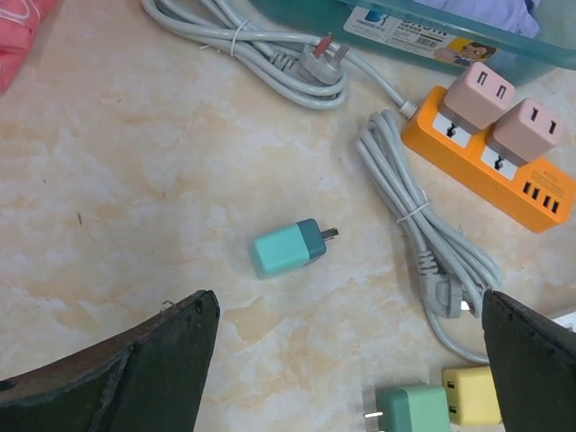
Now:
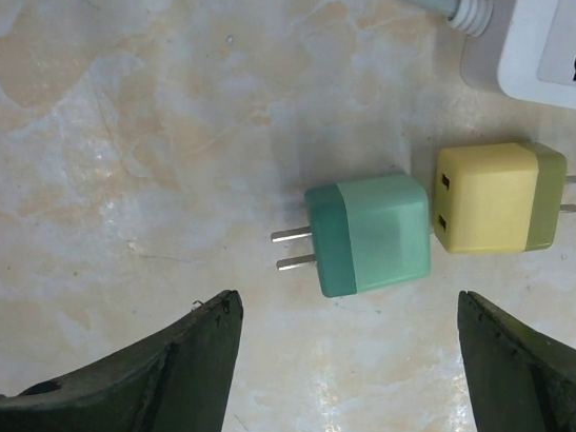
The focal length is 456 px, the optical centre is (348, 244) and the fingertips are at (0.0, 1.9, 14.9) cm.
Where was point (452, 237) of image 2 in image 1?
[461, 414]
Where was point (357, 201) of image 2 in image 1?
[412, 390]
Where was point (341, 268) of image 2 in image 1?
[406, 431]
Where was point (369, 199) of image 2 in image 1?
[418, 390]
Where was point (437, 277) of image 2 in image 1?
out of view
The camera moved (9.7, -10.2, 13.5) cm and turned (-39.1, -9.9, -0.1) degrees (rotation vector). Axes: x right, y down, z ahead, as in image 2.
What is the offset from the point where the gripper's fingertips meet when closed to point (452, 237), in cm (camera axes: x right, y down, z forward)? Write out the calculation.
Same point in image 1: (461, 414)
Lens distortion: small
Corrected for the turn = (461, 414) rotated by (39.1, 9.9, 0.1) degrees = (550, 90)
Disparity in y = 90 - 237 = -147 px
Pixels from centre = 90 - 244 = -154 px
Depth = (focal length × move down - pixels from centre × move ahead) / disparity = (456 × (-10.2) - (-154) × 13.5) / (-147) = (-4651.2 - (-2079)) / (-147) = -2572.2 / (-147) = 17.5 cm
Right of the camera = (x - centre x) × depth / focal length = (452 - 348) × 17.5 / 456 = 4.0 cm
Down from the camera = (y - centre y) × depth / focal length = (237 - 244) × 17.5 / 456 = -0.3 cm
Offset = (right, down, depth) - fingertips = (4.0, -0.3, 17.5) - (0.0, 1.9, 14.9) = (4.0, -2.2, 2.6) cm
Between the fingers? no
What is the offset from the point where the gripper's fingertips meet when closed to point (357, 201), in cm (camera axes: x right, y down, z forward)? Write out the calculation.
Same point in image 1: (412, 390)
Lens distortion: small
Corrected for the turn = (412, 390) rotated by (39.1, 9.9, 0.1) degrees = (501, 64)
Disparity in x = 501 - 357 = 144 px
Pixels from centre = 501 - 348 = 153 px
Depth = (focal length × move right - pixels from centre × move ahead) / disparity = (456 × 9.7 - 153 × 13.5) / 144 = (4423.2 - 2065.5) / 144 = 2357.7 / 144 = 16.4 cm
Right of the camera = (x - centre x) × depth / focal length = (357 - 348) × 16.4 / 456 = 0.3 cm
Down from the camera = (y - centre y) × depth / focal length = (201 - 244) × 16.4 / 456 = -1.5 cm
Offset = (right, down, depth) - fingertips = (0.3, -1.5, 16.4) - (0.0, 1.9, 14.9) = (0.3, -3.4, 1.5) cm
Between the fingers? no
